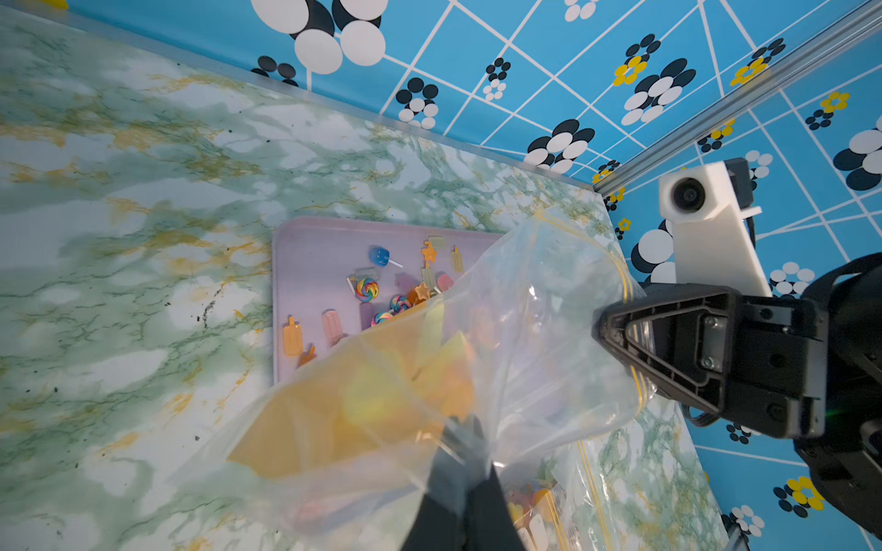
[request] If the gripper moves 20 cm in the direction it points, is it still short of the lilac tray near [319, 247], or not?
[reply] Yes.
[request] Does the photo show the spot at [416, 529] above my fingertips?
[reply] No.
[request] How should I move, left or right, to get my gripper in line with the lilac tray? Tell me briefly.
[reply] left
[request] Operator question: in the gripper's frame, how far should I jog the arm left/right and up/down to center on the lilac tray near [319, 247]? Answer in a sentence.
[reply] Move 15.0 cm to the left and 5.5 cm down.
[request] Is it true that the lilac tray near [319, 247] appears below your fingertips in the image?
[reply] No.
